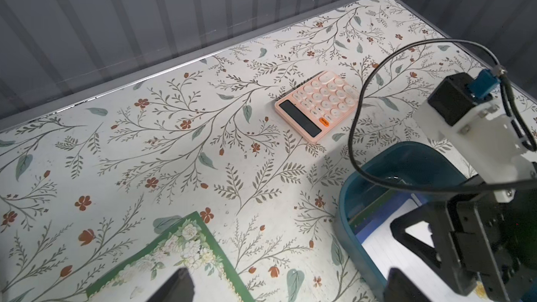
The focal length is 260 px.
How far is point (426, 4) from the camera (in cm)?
66.0
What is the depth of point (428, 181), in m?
0.341
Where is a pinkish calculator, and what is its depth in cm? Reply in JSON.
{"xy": [319, 104], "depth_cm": 40.6}
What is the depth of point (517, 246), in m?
0.179
